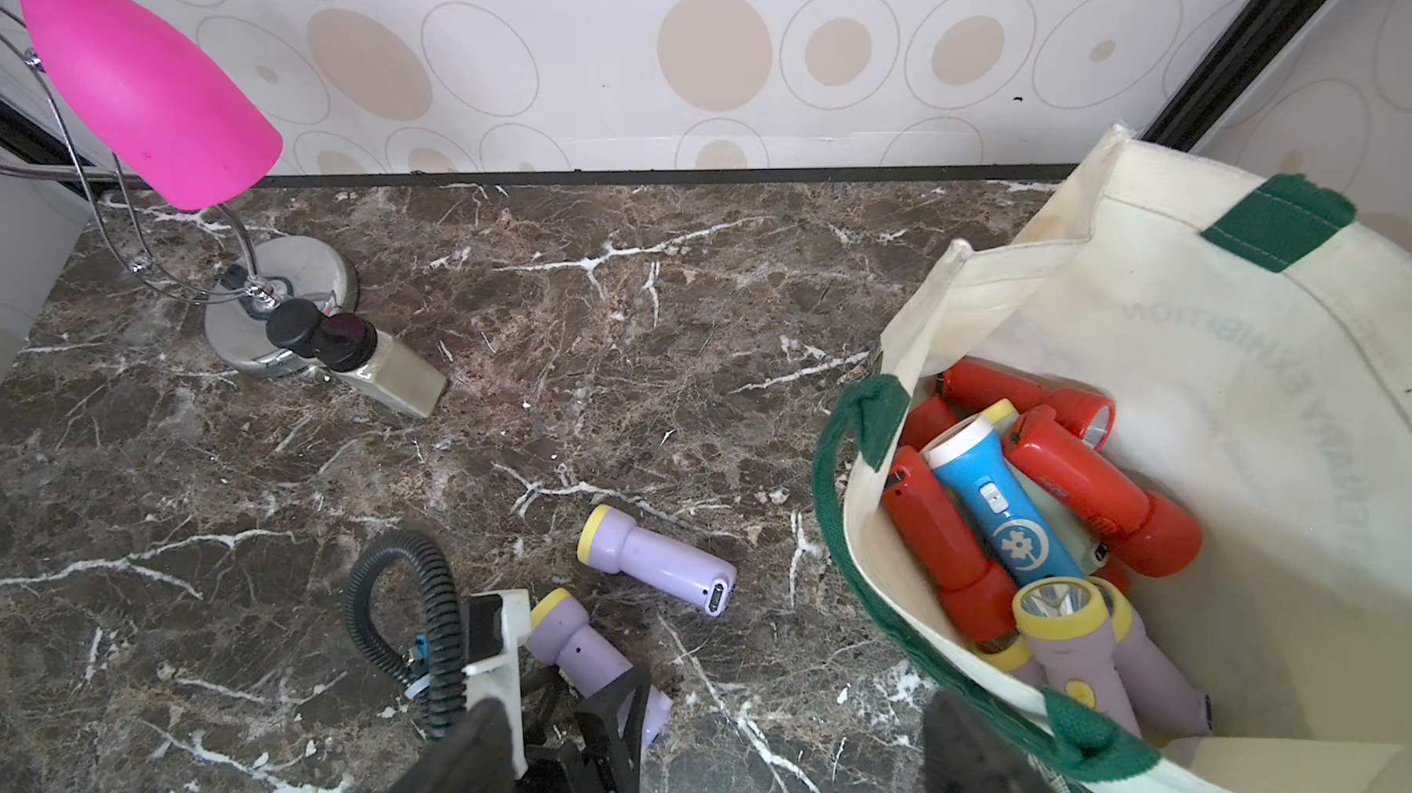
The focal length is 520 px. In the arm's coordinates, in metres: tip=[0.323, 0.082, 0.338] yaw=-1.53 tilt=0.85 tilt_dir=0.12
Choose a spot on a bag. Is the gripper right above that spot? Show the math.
Bag: pixel (1267, 350)
Spot straight below the gripper: (753, 670)
Gap right in the image ~ 0.272 m
Gap up in the image ~ 0.150 m
Image right, in the arm's axes = (cos(yaw), sin(yaw)) = (cos(-1.53), sin(-1.53)) = (0.041, -0.999)
Image up, in the arm's axes = (-sin(yaw), cos(yaw)) = (0.999, 0.041)
Move = gap right * image right + gap up * image up = 0.272 * (0.041, -0.999) + 0.150 * (0.999, 0.041) = (0.161, -0.266) m
Goal = tip + move = (0.323, 0.082) + (0.161, -0.266) = (0.484, -0.184) m
Distance to move = sqrt(0.161**2 + (-0.266)**2) = 0.311 m
Lined up (within 0.02 m)? 0.311 >= 0.02, so no
